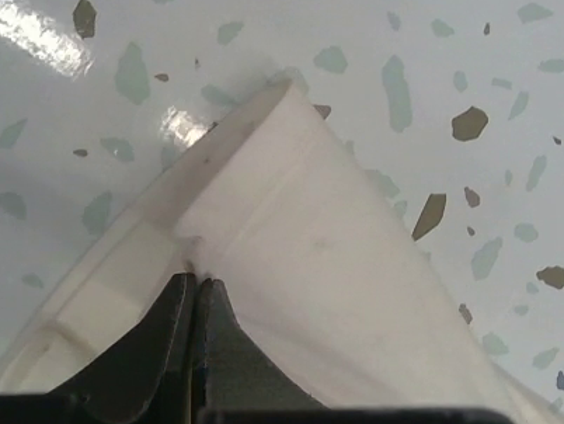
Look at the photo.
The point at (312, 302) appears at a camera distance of 23.7cm.
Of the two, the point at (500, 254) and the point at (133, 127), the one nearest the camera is the point at (133, 127).
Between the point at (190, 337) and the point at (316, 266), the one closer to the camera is the point at (190, 337).
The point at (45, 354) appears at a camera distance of 20.4cm.
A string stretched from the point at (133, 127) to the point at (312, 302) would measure 10.4cm.
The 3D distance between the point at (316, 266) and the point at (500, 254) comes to 9.5cm.
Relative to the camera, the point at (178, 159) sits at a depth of 21.1cm.
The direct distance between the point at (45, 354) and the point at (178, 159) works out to 9.1cm.
